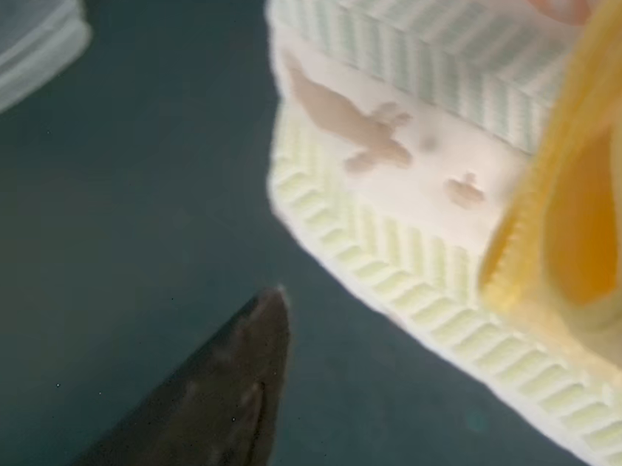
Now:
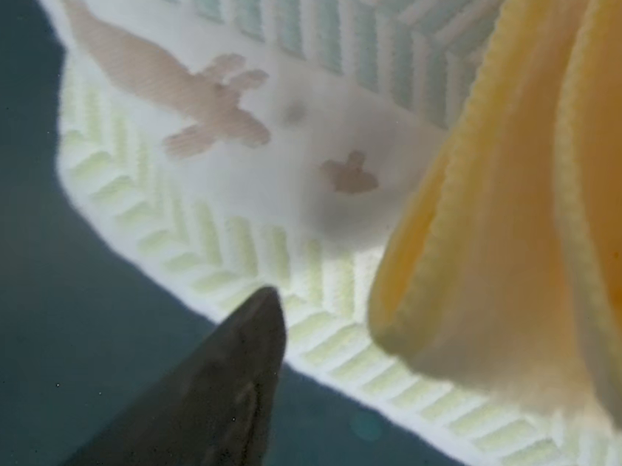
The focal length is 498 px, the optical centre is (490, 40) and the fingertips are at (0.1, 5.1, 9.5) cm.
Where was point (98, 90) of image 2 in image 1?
[301, 127]
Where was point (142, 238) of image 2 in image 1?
[323, 235]
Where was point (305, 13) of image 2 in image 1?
[436, 74]
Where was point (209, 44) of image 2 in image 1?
[376, 96]
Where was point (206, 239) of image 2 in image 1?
[367, 235]
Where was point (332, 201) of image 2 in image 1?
[453, 209]
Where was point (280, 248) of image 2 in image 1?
[416, 244]
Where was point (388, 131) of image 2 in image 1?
[491, 157]
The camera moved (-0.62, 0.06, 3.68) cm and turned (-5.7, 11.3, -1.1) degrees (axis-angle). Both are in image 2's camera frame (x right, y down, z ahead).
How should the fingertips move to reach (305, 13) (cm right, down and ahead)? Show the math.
Same point in image 1: (436, 74)
Lens distortion: small
Corrected for the turn = (436, 74) rotated by (5.7, -11.3, 1.1) degrees = (333, 23)
Shift in x = 333 − 305 = 28 px
Pixels from centre = 333 − 490 = -157 px
Depth = (focal length × move right − pixels from centre × move ahead) / shift = (498 × (-0.62) − (-157) × 3.68) / 28 = (-308.76 − (-577.76)) / 28 = 269 / 28 = 9.6 cm
Right of the camera = (x − centre x) × depth / focal length = (305 − 490) × 9.6 / 498 = -3.6 cm
Down from the camera = (y − centre y) × depth / focal length = (13 − 40) × 9.6 / 498 = -0.5 cm
Offset = (right, down, depth) − fingertips = (-3.6, -0.5, 9.6) − (0.1, 5.1, 9.5) = (-3.7, -5.6, 0.1) cm
Would closing now pinch that exact spot? no
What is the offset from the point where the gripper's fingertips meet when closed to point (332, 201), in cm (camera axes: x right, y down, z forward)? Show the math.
Same point in image 1: (453, 209)
Lens distortion: small, but non-square pixels can throw off triangulation
Estimated depth ≈ 11.4 cm
Right of the camera ≈ -3.6 cm
Down from the camera ≈ 3.5 cm
Offset = (right, down, depth) − fingertips = (-3.6, 3.5, 11.4) − (0.1, 5.1, 9.5) = (-3.7, -1.6, 1.9) cm
Would closing now pinch that exact spot? no
